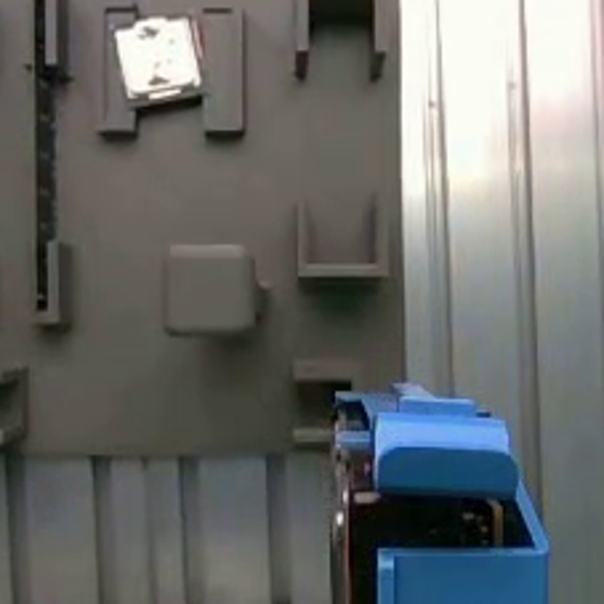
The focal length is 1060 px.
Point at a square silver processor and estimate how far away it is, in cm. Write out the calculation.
Position in the image: (158, 49)
Opposite edges: (153, 16), (166, 103)
Size in pixels = √((166 − 153)² + (103 − 16)²) = 88 px
Physical size ≈ 3.8 cm
Depth = focal length × physical size / size in pixels = 1060 × 3.8 / 88 = 45.8 cm
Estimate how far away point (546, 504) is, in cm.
49.3
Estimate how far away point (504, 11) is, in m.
0.487
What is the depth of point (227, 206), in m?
0.474
